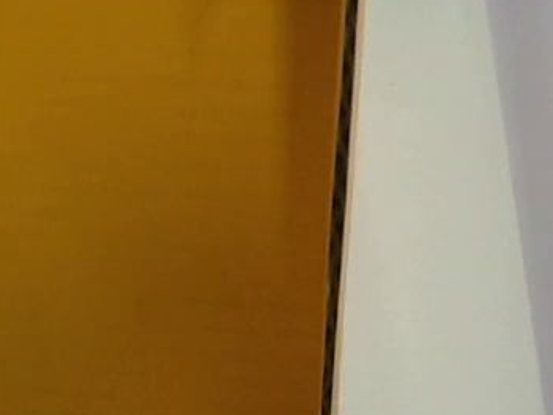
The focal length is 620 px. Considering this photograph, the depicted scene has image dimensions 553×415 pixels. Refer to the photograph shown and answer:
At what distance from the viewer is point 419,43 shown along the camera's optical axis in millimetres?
326

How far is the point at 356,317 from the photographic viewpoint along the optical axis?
0.269 metres

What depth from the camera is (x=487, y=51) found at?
396mm

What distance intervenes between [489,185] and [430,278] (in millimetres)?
98

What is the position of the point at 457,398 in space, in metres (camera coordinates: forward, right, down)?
(0.339, 0.102, 0.108)

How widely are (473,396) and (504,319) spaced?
66mm

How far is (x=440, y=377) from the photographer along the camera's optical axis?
325 mm

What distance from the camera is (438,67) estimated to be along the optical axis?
13.49 inches

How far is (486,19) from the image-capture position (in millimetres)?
395

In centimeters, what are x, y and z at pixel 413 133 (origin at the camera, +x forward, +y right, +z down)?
(31.7, 7.1, -3.8)

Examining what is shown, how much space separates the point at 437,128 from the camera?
33.8 cm

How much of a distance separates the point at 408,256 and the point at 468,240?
73 mm

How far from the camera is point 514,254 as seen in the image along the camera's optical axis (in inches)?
16.37

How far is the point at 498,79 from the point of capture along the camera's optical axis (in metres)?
0.405

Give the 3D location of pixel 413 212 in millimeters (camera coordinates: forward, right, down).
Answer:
(313, 70, 3)
